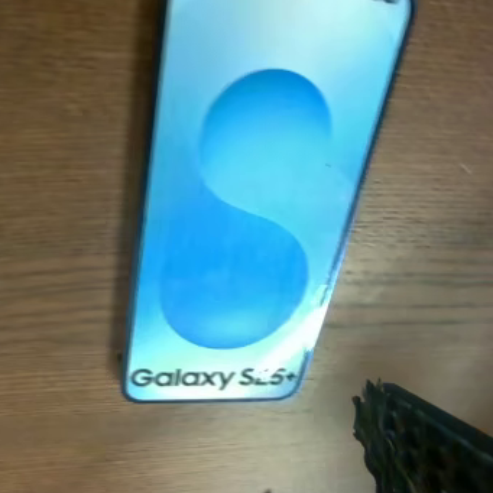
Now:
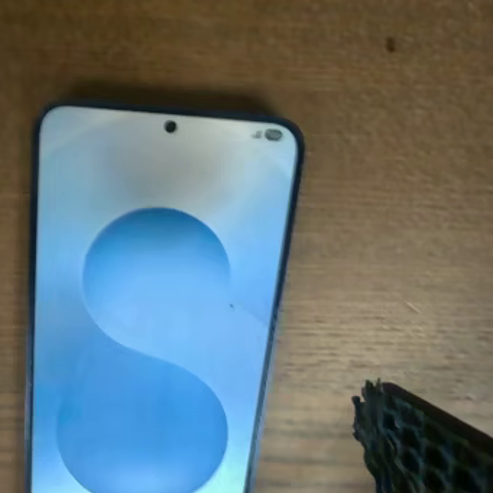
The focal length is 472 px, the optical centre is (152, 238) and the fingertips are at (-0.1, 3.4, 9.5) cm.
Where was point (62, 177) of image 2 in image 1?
[190, 34]
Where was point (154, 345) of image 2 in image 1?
[256, 204]
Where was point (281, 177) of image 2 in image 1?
[389, 41]
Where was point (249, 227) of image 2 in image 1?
[353, 92]
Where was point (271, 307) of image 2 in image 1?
[359, 171]
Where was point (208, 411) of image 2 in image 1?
[292, 264]
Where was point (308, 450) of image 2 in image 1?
[361, 296]
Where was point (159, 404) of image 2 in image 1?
[252, 259]
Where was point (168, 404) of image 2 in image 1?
[259, 259]
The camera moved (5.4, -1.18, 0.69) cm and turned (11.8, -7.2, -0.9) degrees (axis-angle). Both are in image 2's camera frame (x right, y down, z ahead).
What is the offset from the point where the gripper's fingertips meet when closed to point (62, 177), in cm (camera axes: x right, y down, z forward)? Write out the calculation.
Same point in image 1: (190, 34)
Lens distortion: small
With the camera's turn undone = (190, 34) rotated by (-11.8, 7.2, 0.9) degrees = (249, 140)
Disparity in x = 249 − 62 = 187 px
Pixels from centre = 249 − 152 = 97 px
Depth = (focal length × move right − pixels from centre × move ahead) ÷ disparity = (472 × 5.4 − 97 × 0.69) ÷ 187 = (2548.8 − 66.93) ÷ 187 = 2481.87 ÷ 187 = 13.3 cm
Right of the camera = (x − centre x) × depth ÷ focal length = (62 − 152) × 13.3 ÷ 472 = -2.5 cm
Down from the camera = (y − centre y) × depth ÷ focal length = (177 − 238) × 13.3 ÷ 472 = -1.7 cm
From the fingertips = (right, down, depth) − fingertips = (-2.5, -1.7, 13.3) − (-0.1, 3.4, 9.5) = (-2.4, -5.1, 3.8) cm
Between the fingers? no
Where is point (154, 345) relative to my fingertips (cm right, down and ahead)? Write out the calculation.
Same point in image 1: (256, 204)
Lens distortion: small
With the camera's turn undone = (256, 204) rotated by (-11.8, 7.2, 0.9) degrees = (321, 305)
Disparity in x = 321 − 154 = 167 px
Pixels from centre = 321 − 152 = 169 px
Depth = (focal length × move right − pixels from centre × move ahead) ÷ disparity = (472 × 5.4 − 169 × 0.69) ÷ 167 = (2548.8 − 116.61) ÷ 167 = 2432.19 ÷ 167 = 14.6 cm
Right of the camera = (x − centre x) × depth ÷ focal length = (154 − 152) × 14.6 ÷ 472 = 0.1 cm
Down from the camera = (y − centre y) × depth ÷ focal length = (345 − 238) × 14.6 ÷ 472 = 3.3 cm
From the fingertips = (right, down, depth) − fingertips = (0.1, 3.3, 14.6) − (-0.1, 3.4, 9.5) = (0.2, -0.1, 5.1) cm
Between the fingers? no
